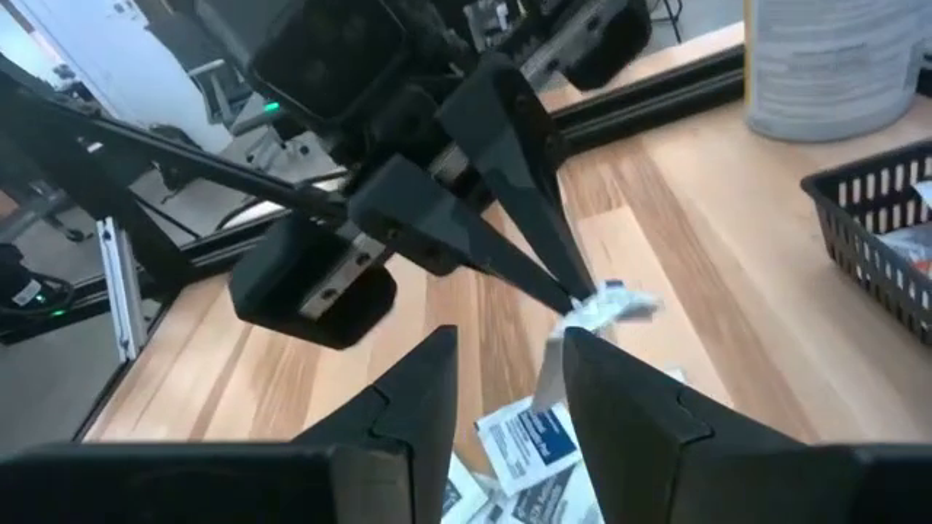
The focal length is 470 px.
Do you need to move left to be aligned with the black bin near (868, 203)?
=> No.
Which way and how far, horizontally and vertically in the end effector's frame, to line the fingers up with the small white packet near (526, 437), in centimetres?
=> right by 2.2 / down by 12.4
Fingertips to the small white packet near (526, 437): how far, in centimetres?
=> 16.9
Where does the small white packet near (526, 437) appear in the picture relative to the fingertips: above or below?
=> Below.
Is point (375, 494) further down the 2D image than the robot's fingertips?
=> Yes.
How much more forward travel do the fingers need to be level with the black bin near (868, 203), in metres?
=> 0.157
